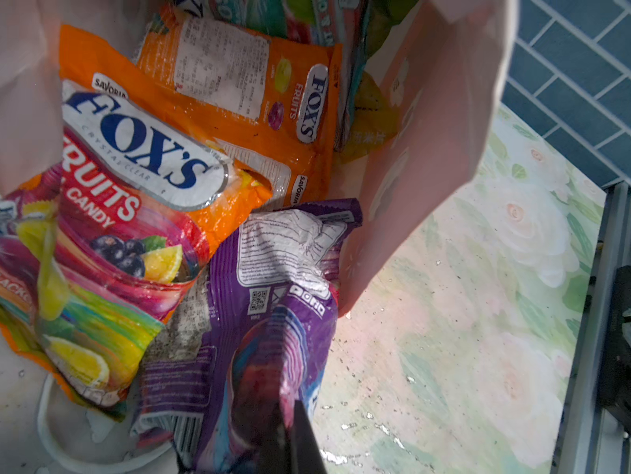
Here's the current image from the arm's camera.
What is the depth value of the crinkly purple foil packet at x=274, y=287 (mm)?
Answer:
113 millimeters.
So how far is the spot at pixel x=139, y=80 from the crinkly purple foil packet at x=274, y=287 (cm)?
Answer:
12.8 centimeters.
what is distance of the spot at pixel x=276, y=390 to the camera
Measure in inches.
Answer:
3.3 inches.
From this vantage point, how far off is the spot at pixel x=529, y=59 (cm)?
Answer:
50.5 centimeters.
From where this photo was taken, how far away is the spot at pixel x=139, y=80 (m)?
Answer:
0.139 meters.
